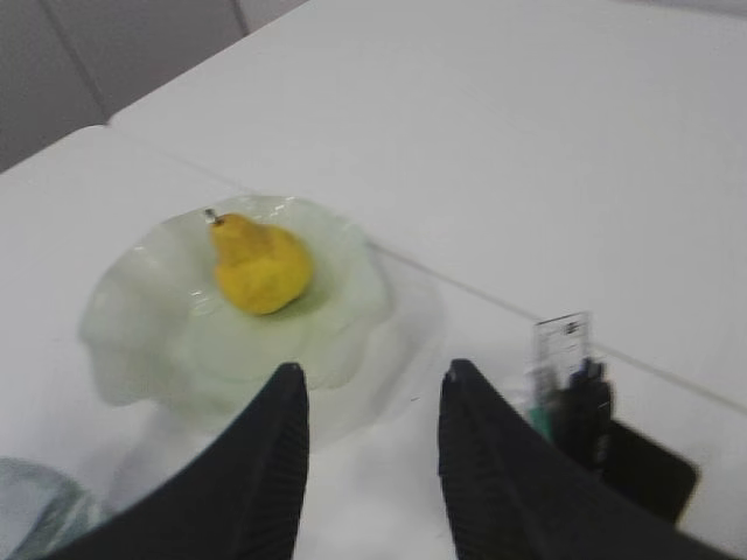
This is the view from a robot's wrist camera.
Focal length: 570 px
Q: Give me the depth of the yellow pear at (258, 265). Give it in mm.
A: 423
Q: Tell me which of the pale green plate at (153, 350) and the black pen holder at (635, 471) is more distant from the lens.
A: pale green plate
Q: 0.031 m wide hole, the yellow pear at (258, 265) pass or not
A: Nope
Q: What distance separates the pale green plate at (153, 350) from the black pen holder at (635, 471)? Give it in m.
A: 0.341
